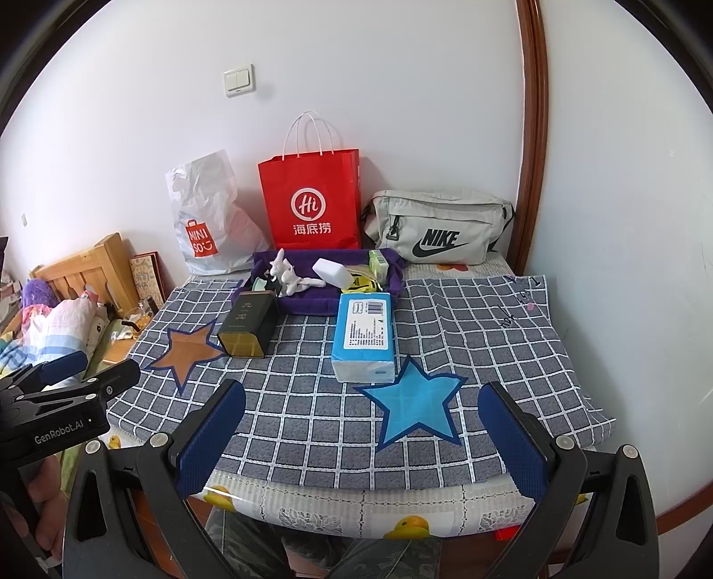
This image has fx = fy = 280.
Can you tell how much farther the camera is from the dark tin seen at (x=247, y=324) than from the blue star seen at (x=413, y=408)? About 2.6 inches.
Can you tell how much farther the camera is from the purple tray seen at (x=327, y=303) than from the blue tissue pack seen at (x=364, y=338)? About 4.5 inches.
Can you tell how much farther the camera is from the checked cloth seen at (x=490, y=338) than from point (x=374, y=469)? About 6.5 inches.
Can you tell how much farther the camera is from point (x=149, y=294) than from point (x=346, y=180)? About 10.9 inches.
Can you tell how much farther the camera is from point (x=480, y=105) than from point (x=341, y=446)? About 8.8 inches.
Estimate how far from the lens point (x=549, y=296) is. About 25.1 inches.
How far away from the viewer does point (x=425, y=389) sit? About 15.2 inches.
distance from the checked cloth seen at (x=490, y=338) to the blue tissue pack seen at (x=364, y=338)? About 9.3 inches.
